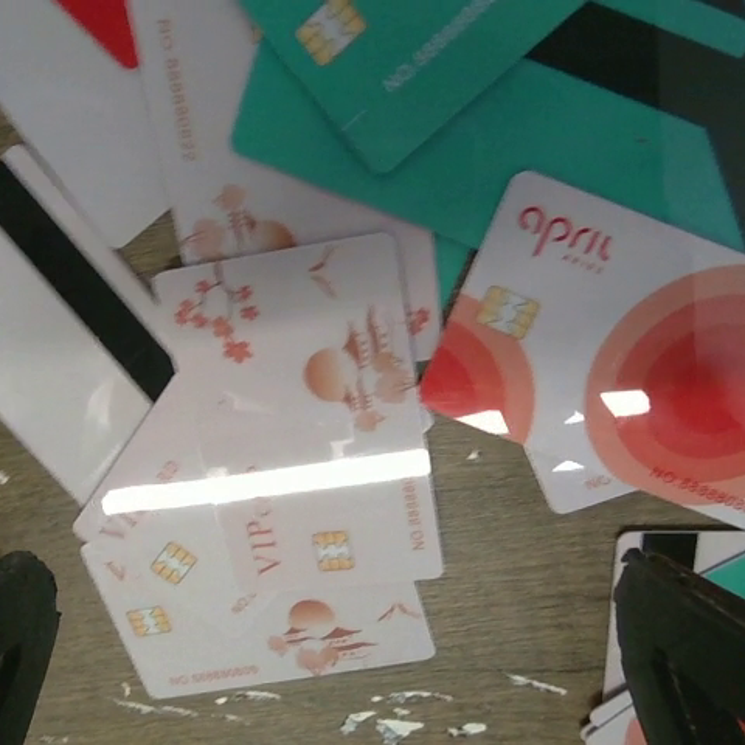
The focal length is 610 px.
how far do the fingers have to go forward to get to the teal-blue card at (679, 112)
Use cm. Roughly 5.3 centimetres.
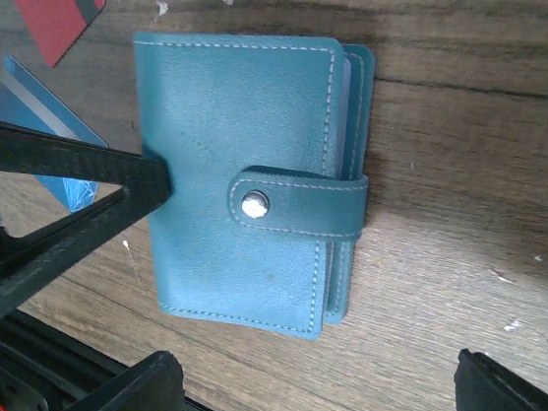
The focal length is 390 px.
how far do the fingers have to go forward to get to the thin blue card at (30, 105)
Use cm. Roughly 14.6 centimetres.
